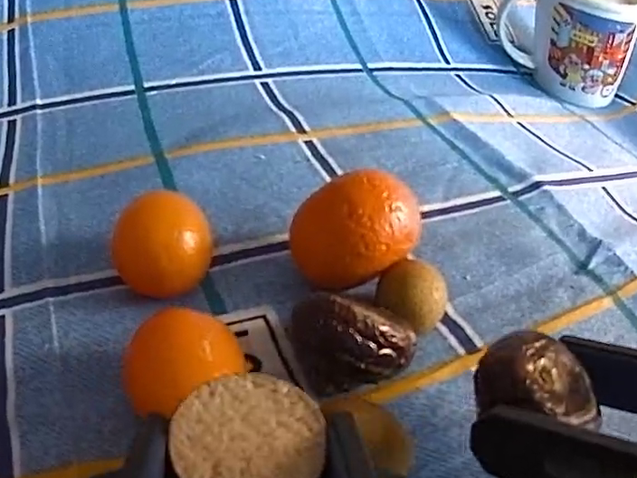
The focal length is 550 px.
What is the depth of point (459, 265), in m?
0.212
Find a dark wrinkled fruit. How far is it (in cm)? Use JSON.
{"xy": [526, 370], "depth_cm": 12.2}
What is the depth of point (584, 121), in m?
0.341
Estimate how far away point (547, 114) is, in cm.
34.1
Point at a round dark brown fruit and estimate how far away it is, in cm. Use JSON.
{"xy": [345, 341], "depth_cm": 14.7}
